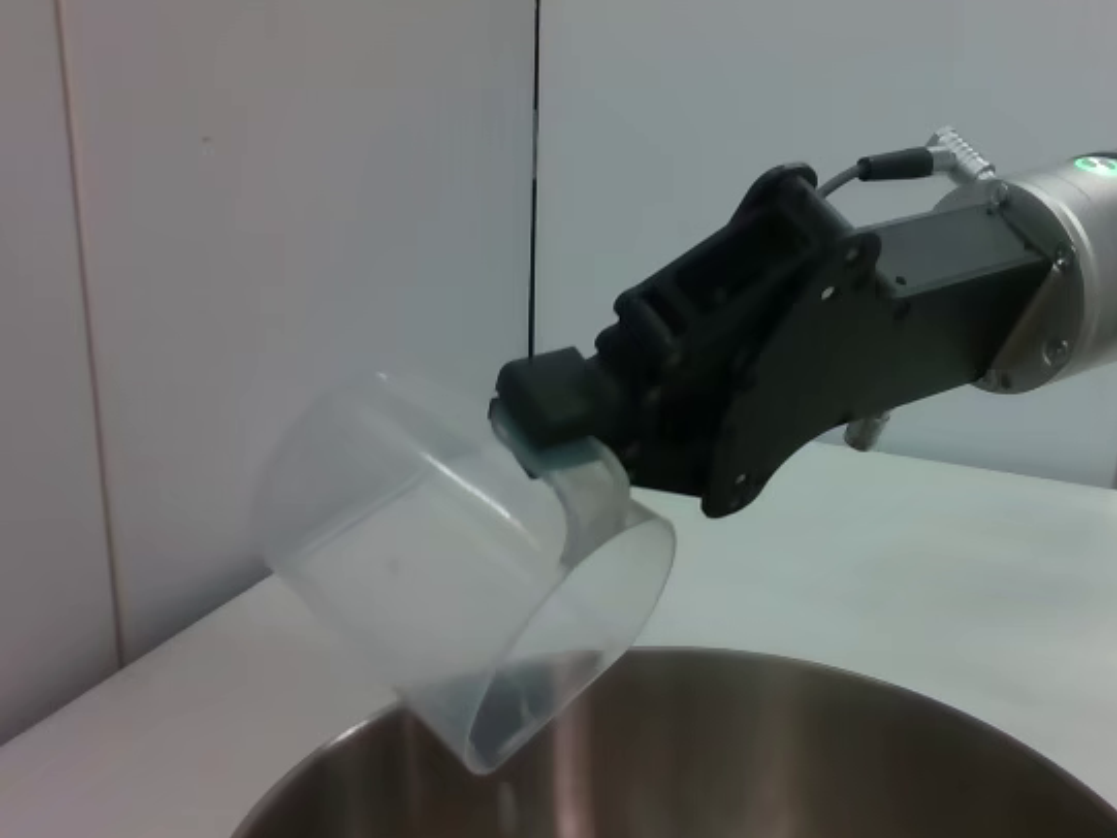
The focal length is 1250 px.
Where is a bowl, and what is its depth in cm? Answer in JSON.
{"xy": [826, 781], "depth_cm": 37.4}
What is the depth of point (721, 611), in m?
0.60
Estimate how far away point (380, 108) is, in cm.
65.4
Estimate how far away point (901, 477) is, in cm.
79.5
